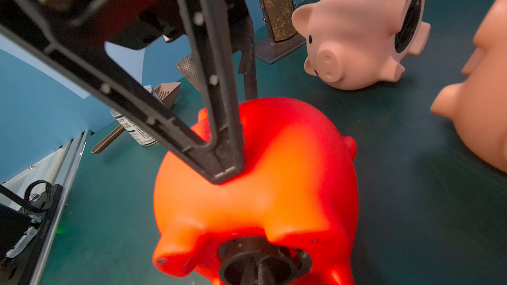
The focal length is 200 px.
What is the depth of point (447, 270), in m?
0.112
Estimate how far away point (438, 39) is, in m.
0.247
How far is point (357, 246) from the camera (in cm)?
13.4
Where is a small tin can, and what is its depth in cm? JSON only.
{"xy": [146, 142], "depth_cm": 33.6}
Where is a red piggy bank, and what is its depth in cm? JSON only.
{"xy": [291, 201], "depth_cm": 7.7}
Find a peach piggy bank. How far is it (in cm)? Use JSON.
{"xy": [361, 32], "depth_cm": 18.9}
